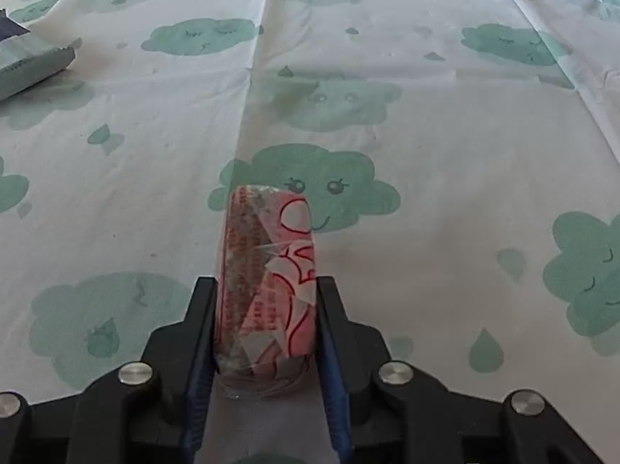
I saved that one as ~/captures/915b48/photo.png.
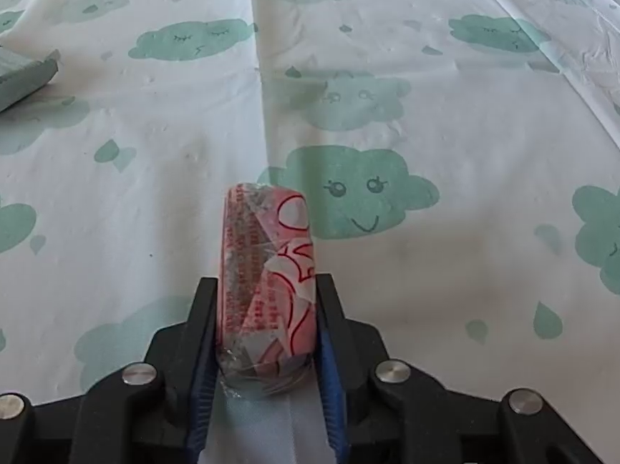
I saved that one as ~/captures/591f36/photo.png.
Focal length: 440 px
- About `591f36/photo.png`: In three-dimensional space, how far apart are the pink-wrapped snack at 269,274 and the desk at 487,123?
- Somewhere around 0.133 m.
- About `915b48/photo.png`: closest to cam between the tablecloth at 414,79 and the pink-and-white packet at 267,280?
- The pink-and-white packet is closer to the camera.
